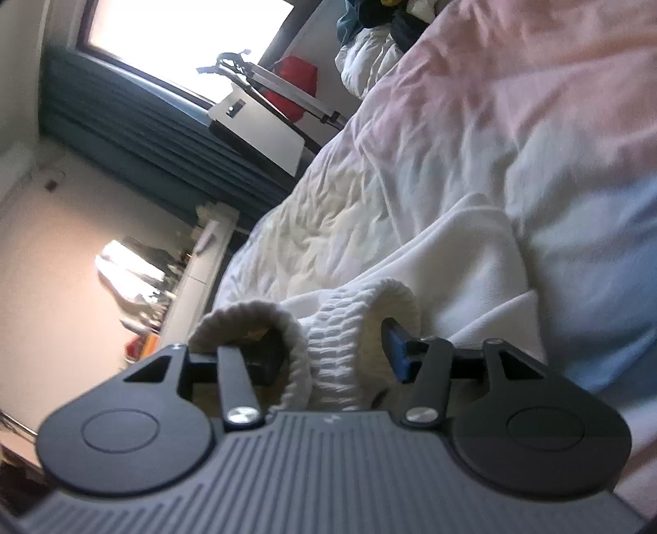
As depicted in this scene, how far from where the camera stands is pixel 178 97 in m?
1.45

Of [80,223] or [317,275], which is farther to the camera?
[80,223]

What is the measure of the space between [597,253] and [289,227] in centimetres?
45.5

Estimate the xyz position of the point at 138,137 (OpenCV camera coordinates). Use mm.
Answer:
(-1273, -781, 1581)

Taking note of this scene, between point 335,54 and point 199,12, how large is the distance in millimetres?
870

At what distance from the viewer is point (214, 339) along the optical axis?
0.10 m

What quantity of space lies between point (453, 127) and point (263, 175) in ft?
5.40

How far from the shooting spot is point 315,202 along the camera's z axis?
18.13 inches

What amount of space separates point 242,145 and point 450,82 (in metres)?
0.73

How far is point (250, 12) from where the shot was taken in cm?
122.0

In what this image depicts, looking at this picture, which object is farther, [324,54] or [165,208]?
[165,208]

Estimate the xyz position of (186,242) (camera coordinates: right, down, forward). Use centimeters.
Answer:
(-101.1, -10.7, 190.8)

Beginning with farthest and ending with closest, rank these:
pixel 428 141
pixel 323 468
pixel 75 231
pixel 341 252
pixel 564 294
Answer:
pixel 75 231, pixel 341 252, pixel 428 141, pixel 564 294, pixel 323 468

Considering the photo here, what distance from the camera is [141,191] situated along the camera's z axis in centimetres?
190.1

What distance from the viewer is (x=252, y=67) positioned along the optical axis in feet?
3.49

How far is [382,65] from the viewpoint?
80.7 cm

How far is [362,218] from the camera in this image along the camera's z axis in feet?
1.15

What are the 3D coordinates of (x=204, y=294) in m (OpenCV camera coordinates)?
(-0.680, 0.189, 1.489)

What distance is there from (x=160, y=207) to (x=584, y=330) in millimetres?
2377

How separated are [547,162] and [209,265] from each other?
1.65 metres

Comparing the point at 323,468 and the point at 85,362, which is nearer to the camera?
the point at 323,468

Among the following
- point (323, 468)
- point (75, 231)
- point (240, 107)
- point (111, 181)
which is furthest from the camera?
point (111, 181)

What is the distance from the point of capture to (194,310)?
4.631ft
